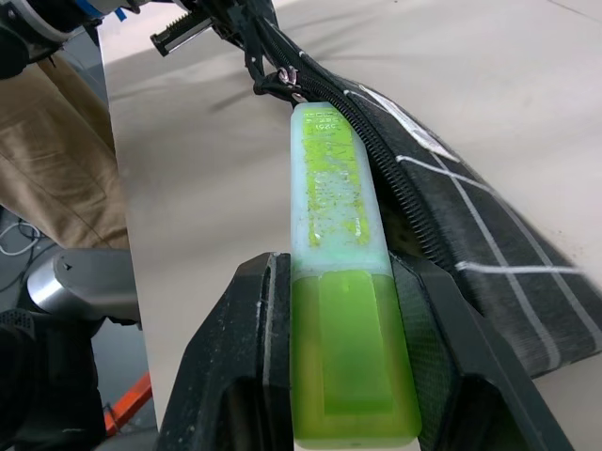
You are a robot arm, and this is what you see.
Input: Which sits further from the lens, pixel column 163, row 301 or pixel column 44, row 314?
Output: pixel column 44, row 314
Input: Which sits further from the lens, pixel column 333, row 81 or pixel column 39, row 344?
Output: pixel column 39, row 344
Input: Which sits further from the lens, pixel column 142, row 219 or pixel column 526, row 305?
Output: pixel column 142, row 219
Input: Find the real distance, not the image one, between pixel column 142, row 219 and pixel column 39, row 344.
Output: approximately 5.8 in
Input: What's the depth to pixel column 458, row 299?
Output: approximately 2.7 in
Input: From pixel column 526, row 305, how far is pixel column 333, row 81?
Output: approximately 4.1 in
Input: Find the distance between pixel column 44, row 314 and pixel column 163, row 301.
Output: approximately 7.5 in
